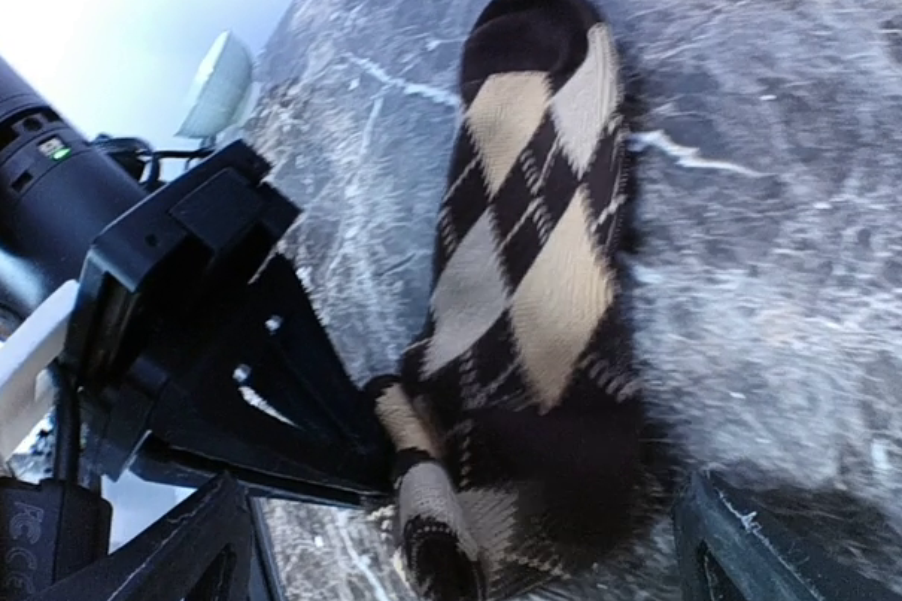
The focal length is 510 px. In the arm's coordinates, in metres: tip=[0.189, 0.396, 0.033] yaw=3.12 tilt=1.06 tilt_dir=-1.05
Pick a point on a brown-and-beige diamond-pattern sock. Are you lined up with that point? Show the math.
Brown-and-beige diamond-pattern sock: pixel (509, 410)
Spot straight below the gripper: (550, 498)
Error right in the picture ≈ -0.011 m
Error up in the picture ≈ 0.024 m
Picture right, in the arm's axes = (cos(yaw), sin(yaw)) = (cos(3.12), sin(3.12)) = (-1.000, 0.022)
Picture up, in the arm's axes = (-sin(yaw), cos(yaw)) = (-0.022, -1.000)
Move = error right × picture right + error up × picture up = -0.011 × (-1.000, 0.022) + 0.024 × (-0.022, -1.000) = (0.010, -0.024) m
Target = tip + move = (0.189, 0.396) + (0.010, -0.024) = (0.199, 0.372) m
Length of the move = √(0.010² + (-0.024)²) = 0.026 m
Lined up (within 0.02 m)? 0.026 ≥ 0.02, so no
